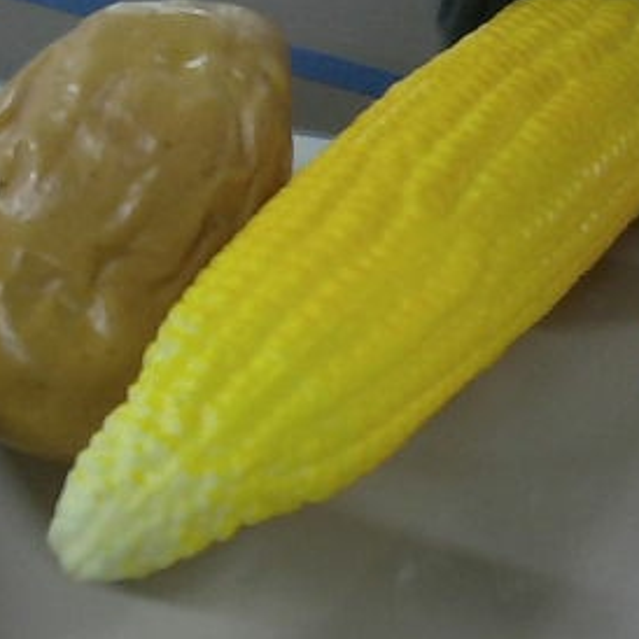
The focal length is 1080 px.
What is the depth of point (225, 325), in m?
0.172
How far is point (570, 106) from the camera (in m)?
0.205
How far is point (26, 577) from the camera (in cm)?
19.6
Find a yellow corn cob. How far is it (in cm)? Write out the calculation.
Pixel: (423, 243)
Edges: (282, 189), (463, 383)
Span in pixels = √((463 - 282)² + (383 - 189)²) = 265 px
Actual span ≈ 4.6 cm
Depth = focal length × actual span / span in pixels = 1080 × 4.6 / 265 = 18.7 cm
